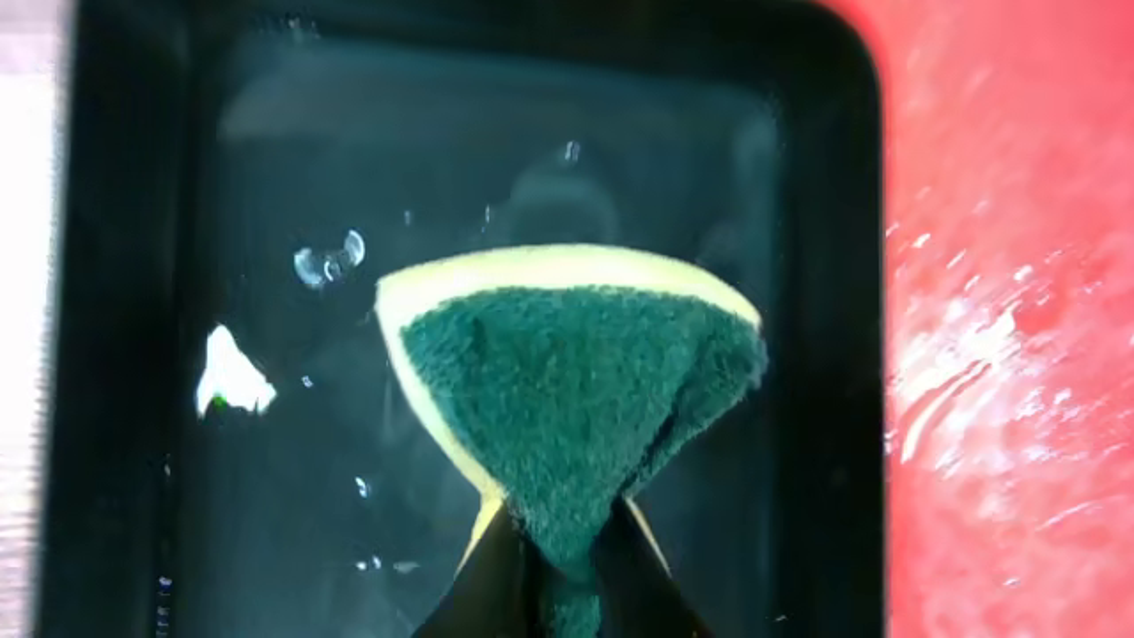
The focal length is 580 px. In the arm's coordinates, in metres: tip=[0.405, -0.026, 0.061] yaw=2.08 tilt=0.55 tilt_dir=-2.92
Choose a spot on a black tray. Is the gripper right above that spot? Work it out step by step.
Black tray: at (107, 355)
Spot straight below the gripper: (562, 523)
Error right in the picture ≈ -0.092 m
Error up in the picture ≈ 0.027 m
Picture right, in the arm's axes = (cos(yaw), sin(yaw)) = (cos(2.08), sin(2.08)) = (-0.487, 0.873)
Picture up, in the arm's axes = (-sin(yaw), cos(yaw)) = (-0.873, -0.487)
Move = error right × picture right + error up × picture up = -0.092 × (-0.487, 0.873) + 0.027 × (-0.873, -0.487) = (0.021, -0.093) m
Target = tip + move = (0.405, -0.026) + (0.021, -0.093) = (0.426, -0.119) m
Distance to move = √(0.021² + (-0.093)²) = 0.095 m
Lined up (within 0.02 m)? 0.095 ≥ 0.02, so no
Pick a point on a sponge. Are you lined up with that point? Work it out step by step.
Sponge: at (576, 406)
Spot straight below the gripper: (562, 523)
Error right in the picture ≈ -0.002 m
Error up in the picture ≈ 0.022 m
Picture right, in the arm's axes = (cos(yaw), sin(yaw)) = (cos(2.08), sin(2.08)) = (-0.487, 0.873)
Picture up, in the arm's axes = (-sin(yaw), cos(yaw)) = (-0.873, -0.487)
Move = error right × picture right + error up × picture up = -0.002 × (-0.487, 0.873) + 0.022 × (-0.873, -0.487) = (-0.018, -0.012) m
Target = tip + move = (0.405, -0.026) + (-0.018, -0.012) = (0.387, -0.038) m
Distance to move = √((-0.018)² + (-0.012)²) = 0.022 m
Lined up (within 0.02 m)? 0.022 ≥ 0.02, so no
